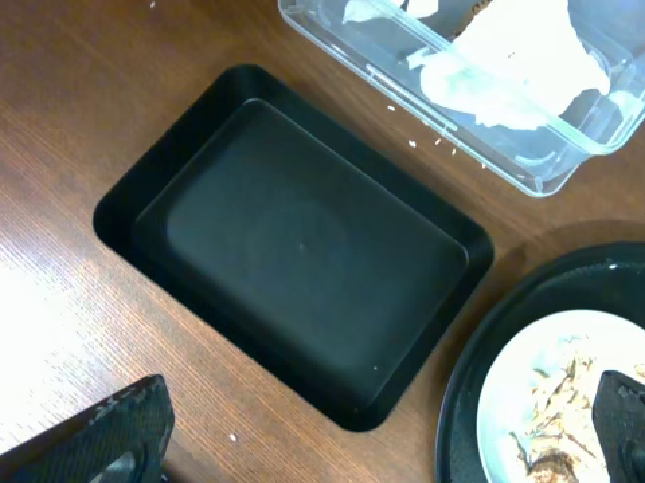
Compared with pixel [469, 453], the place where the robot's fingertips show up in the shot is higher.
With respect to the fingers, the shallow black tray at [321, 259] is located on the left.
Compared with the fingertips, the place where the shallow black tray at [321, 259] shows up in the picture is higher.
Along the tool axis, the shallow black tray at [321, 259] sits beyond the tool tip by 26 centimeters.
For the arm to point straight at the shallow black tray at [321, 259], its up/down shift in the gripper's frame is 11 centimeters down.
